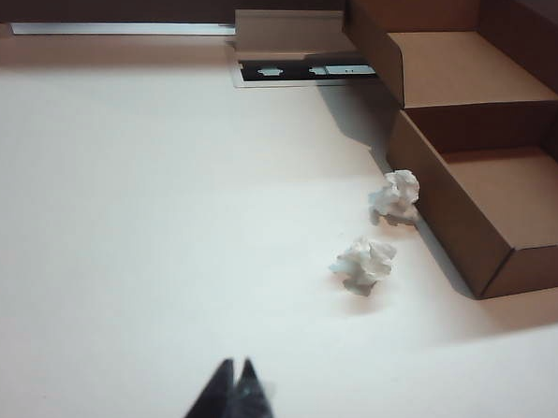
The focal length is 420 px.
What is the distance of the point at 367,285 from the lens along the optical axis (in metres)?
0.340

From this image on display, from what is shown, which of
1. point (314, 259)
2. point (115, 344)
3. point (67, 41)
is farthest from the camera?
point (67, 41)

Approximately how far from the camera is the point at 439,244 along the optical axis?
0.378m

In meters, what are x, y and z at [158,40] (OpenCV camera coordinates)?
(-0.174, -0.244, 0.615)

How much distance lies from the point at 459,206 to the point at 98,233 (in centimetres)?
29.7

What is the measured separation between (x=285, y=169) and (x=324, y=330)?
0.182 m

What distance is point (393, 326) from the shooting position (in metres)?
0.316

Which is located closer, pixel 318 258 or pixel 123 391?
pixel 123 391

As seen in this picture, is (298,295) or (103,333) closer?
(103,333)

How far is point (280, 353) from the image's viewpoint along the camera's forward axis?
0.962ft

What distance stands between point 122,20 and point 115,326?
1.553 feet

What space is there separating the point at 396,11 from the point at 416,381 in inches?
18.07

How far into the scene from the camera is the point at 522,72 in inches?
19.83

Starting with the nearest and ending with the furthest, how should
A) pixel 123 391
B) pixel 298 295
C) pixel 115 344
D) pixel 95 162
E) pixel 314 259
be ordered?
1. pixel 123 391
2. pixel 115 344
3. pixel 298 295
4. pixel 314 259
5. pixel 95 162

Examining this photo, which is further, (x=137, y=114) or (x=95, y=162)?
(x=137, y=114)

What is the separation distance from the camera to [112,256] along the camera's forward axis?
33.9 cm

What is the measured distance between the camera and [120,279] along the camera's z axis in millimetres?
326

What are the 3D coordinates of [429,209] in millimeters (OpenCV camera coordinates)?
(137, 1, 389)

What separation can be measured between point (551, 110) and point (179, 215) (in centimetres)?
41.5

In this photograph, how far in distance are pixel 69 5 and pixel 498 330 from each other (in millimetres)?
630

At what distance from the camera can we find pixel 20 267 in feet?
1.066

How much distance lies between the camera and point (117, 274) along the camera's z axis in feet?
1.077

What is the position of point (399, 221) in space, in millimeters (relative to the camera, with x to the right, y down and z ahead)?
(112, 11, 394)
